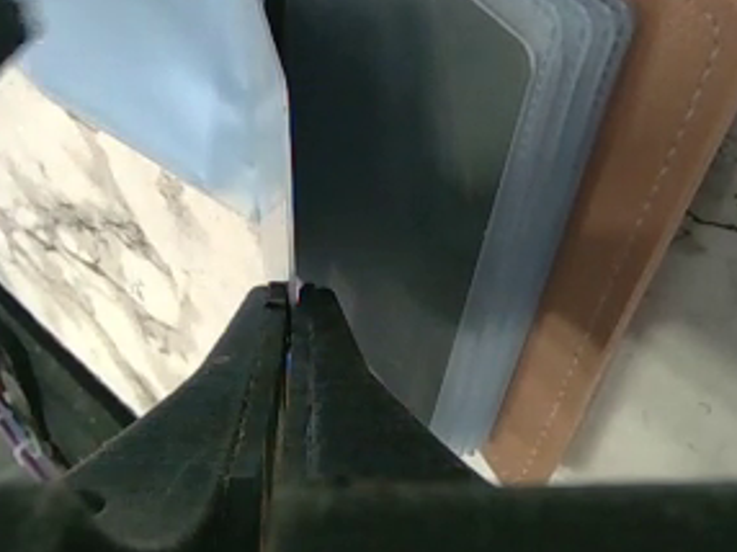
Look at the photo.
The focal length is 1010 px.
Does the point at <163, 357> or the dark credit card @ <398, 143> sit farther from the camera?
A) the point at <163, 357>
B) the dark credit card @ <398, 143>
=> A)
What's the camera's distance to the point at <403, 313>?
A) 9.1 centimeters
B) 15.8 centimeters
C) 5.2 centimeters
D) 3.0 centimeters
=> B)
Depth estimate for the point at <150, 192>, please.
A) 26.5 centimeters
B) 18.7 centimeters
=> A)
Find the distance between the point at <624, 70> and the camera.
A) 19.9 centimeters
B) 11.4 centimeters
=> B)
